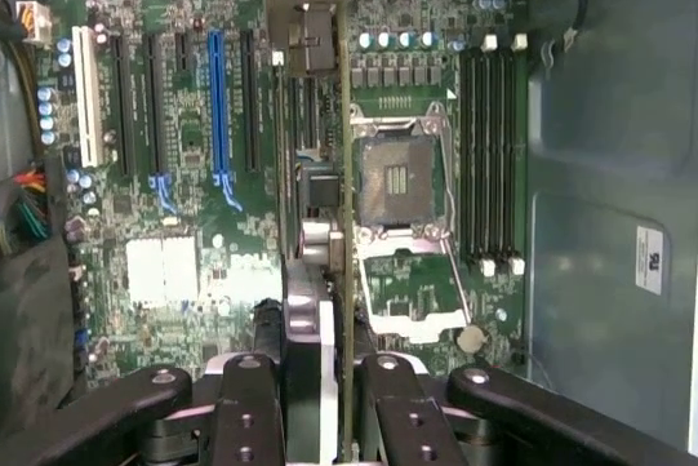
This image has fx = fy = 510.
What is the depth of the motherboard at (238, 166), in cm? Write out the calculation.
Real size ≈ 30.3 cm
Opposite edges: (67, 181), (524, 143)
Apparent size = sqrt((524 - 67)^2 + (181 - 143)^2) = 459 px
Distance from the camera = focal length * real size / apparent size = 510 * 30.3 / 459 = 33.7 cm
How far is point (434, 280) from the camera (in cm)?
35.0
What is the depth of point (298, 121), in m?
0.33
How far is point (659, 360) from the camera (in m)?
0.23
